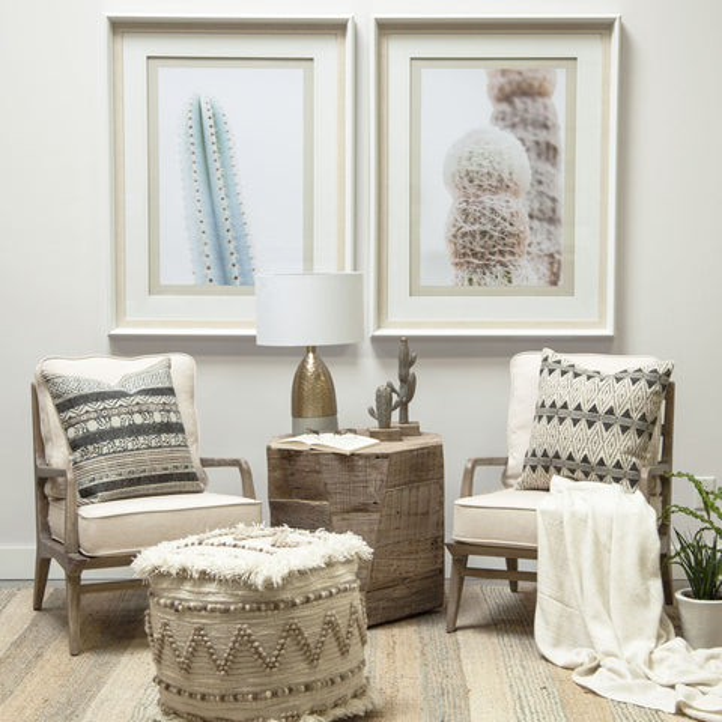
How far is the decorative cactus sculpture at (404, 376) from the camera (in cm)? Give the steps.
Endpoints: (404, 337), (401, 427)
Actual size ≈ 31.9 cm
Size in the image = sqrt((404 - 401)^2 + (427 - 337)^2) = 90 px
Focal length ≈ 1070 px
Distance = focal length * actual size / size in the image = 1070 * 31.9 / 90 = 379.3 cm
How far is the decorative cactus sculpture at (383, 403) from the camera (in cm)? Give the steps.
Endpoints: (391, 383), (376, 427)
Actual size ≈ 16.2 cm
Size in the image = sqrt((391 - 376)^2 + (427 - 383)^2) = 46 px
Distance = focal length * actual size / size in the image = 1070 * 16.2 / 46 = 376.8 cm
